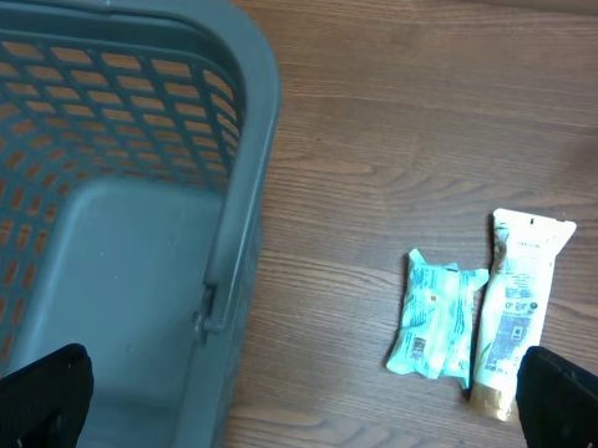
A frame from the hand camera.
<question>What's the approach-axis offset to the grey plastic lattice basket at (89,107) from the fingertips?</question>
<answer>0.258 m</answer>
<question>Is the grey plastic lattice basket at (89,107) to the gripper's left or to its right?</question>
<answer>Left</answer>
